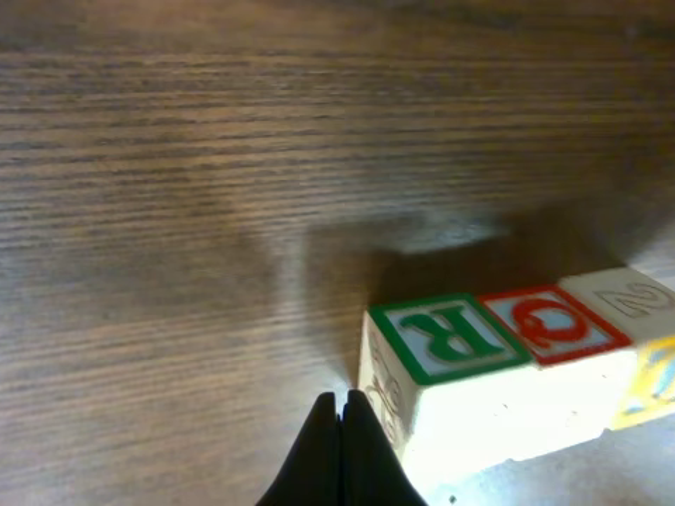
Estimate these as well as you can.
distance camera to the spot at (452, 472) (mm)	104
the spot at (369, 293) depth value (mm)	114
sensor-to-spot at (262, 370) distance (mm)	114
